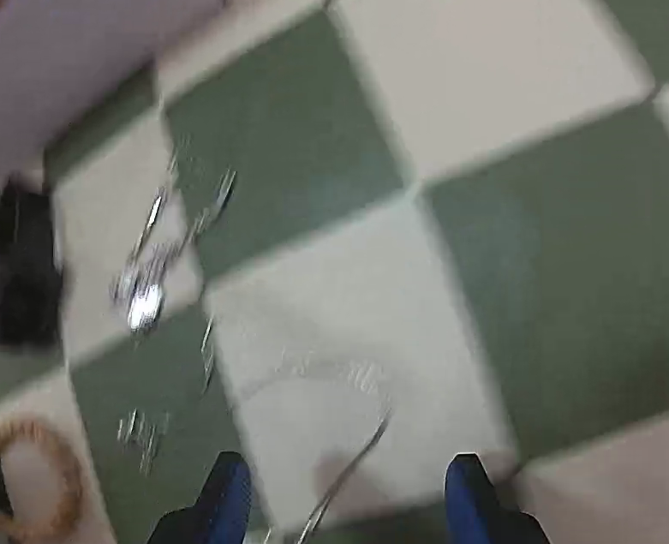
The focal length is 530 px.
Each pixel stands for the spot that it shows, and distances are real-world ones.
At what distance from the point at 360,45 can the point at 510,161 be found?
0.061m

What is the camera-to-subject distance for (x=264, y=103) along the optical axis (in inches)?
6.49

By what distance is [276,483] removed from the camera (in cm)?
14.3

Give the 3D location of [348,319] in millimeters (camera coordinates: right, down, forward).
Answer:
(4, 13, 142)

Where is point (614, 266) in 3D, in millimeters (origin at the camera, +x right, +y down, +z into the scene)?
(68, -3, 116)

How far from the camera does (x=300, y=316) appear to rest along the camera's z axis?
14.8 centimetres

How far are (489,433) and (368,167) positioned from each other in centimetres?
7.8

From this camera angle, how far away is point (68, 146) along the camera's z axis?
0.675ft

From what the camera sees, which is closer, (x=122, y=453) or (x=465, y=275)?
(x=465, y=275)

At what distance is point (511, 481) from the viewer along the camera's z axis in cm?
11.7

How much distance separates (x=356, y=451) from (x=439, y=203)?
0.069 metres

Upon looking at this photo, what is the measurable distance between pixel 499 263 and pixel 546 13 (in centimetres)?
7.7

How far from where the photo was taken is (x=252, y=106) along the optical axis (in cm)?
16.7

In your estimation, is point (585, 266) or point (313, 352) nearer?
point (585, 266)

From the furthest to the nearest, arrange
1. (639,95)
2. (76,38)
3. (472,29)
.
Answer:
(76,38), (472,29), (639,95)

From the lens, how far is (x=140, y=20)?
6.77 inches

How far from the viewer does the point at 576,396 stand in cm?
11.5
